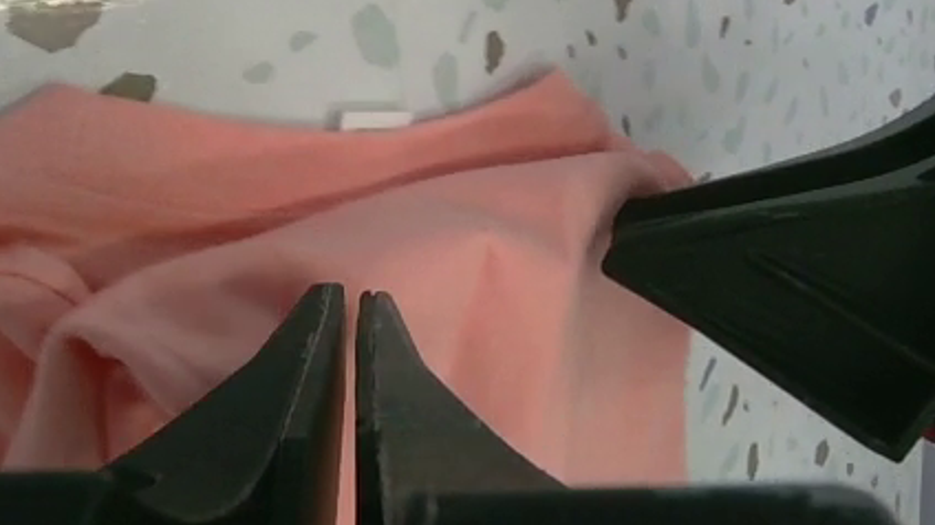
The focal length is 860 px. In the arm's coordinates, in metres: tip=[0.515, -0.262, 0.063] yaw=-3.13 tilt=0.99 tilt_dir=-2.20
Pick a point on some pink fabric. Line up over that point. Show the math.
Pink fabric: pixel (106, 248)
Spot straight below the gripper: (260, 274)
Offset right in the picture ~ -0.022 m
Offset up in the picture ~ 0.005 m
Picture right, in the arm's axes = (cos(yaw), sin(yaw)) = (cos(-3.13), sin(-3.13)) = (-1.000, -0.012)
Picture up, in the arm's axes = (-sin(yaw), cos(yaw)) = (0.012, -1.000)
Move = offset right * picture right + offset up * picture up = -0.022 * (-1.000, -0.012) + 0.005 * (0.012, -1.000) = (0.022, -0.005) m
Goal = tip + move = (0.515, -0.262) + (0.022, -0.005) = (0.537, -0.267) m
Length of the move = sqrt(0.022**2 + (-0.005)**2) = 0.023 m
Lined up before the move (within 0.02 m)? 0.023 >= 0.02, so no
